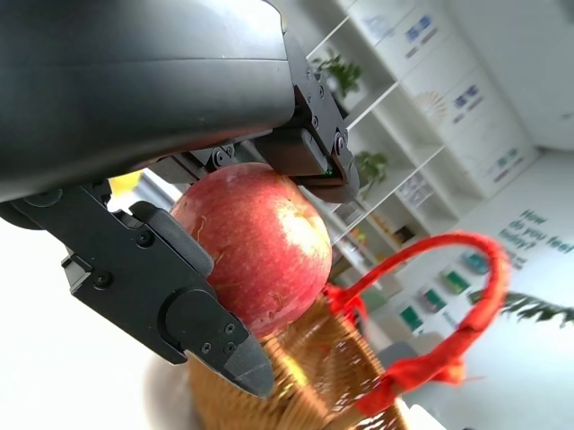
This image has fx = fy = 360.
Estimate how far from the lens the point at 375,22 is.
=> 120.0in or so.
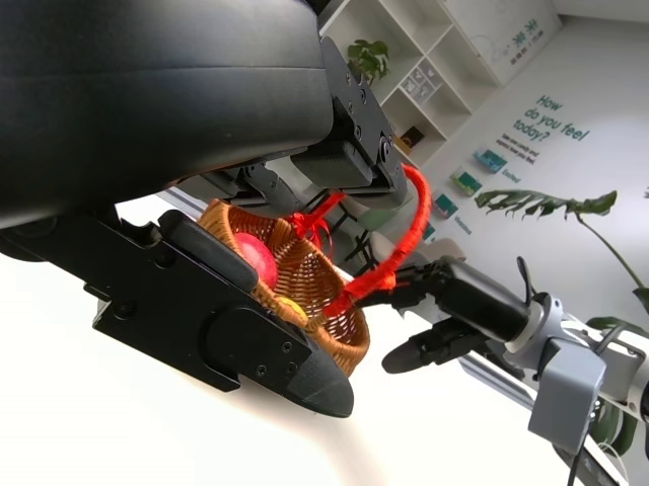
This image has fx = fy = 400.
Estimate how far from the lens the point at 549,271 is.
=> 100.0in or so.
